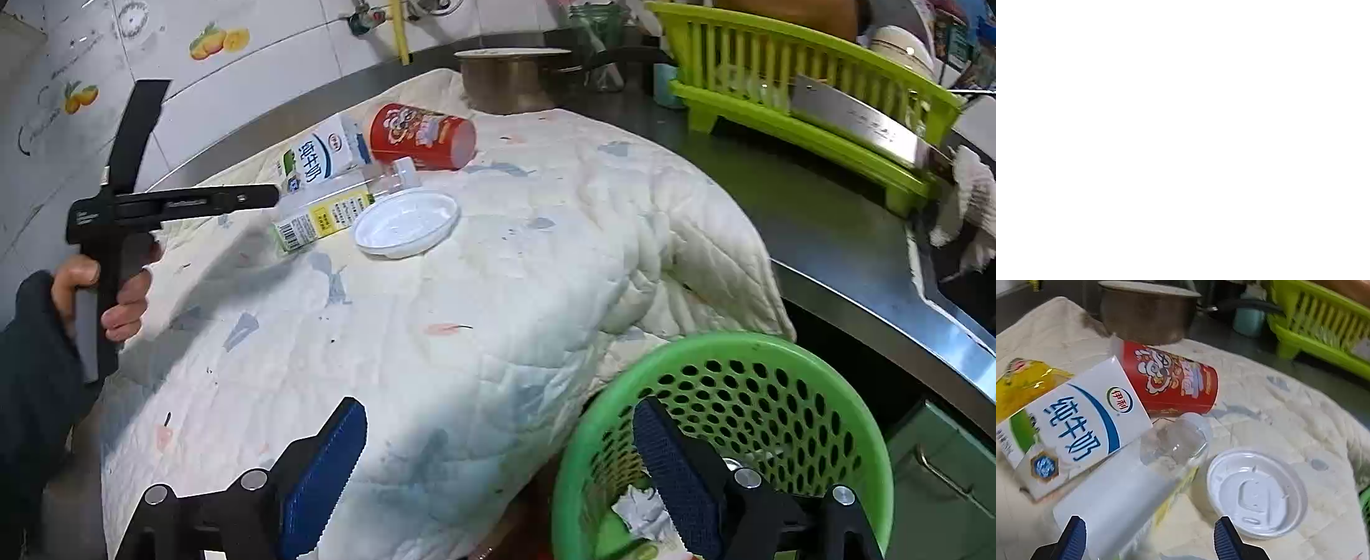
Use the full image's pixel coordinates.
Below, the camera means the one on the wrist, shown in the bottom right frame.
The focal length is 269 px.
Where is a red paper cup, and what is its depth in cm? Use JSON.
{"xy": [1170, 378], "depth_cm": 24.7}
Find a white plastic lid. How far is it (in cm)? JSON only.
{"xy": [1257, 493], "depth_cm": 23.0}
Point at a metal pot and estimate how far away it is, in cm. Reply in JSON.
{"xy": [1148, 308], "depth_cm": 38.2}
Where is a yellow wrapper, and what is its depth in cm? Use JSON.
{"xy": [1018, 386], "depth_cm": 23.3}
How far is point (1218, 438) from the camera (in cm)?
27.7
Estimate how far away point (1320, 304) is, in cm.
36.9
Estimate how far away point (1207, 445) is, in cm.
23.4
